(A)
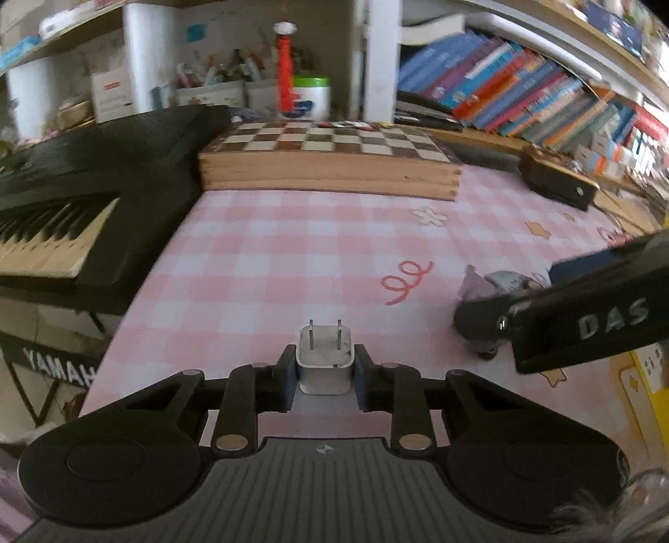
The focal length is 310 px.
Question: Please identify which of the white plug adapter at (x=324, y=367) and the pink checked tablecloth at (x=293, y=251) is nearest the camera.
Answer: the white plug adapter

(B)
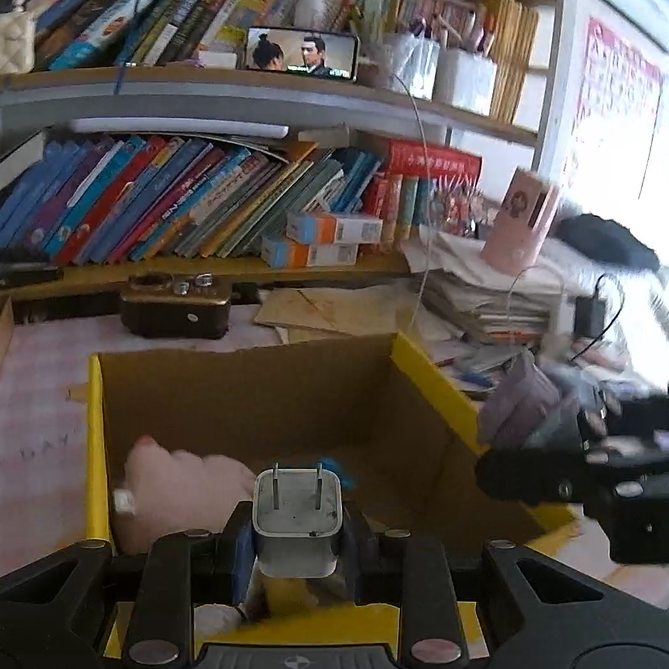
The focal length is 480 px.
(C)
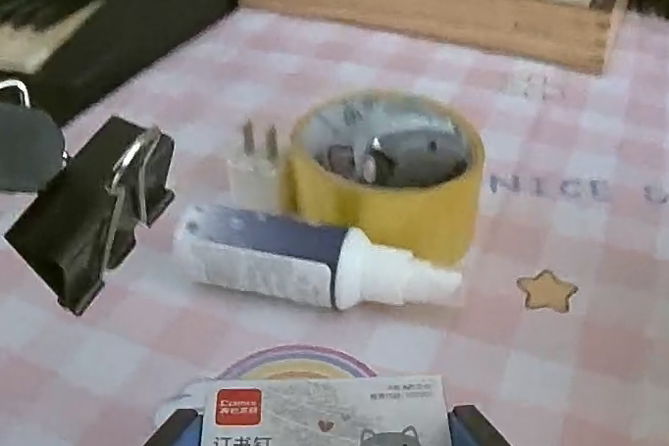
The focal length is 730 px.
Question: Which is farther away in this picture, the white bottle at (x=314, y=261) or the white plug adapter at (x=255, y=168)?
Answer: the white plug adapter

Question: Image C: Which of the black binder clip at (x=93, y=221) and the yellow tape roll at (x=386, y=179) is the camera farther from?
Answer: the yellow tape roll

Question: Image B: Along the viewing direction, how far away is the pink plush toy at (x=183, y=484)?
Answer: ~280 millimetres

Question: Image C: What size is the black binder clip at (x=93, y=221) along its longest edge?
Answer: ~44 millimetres

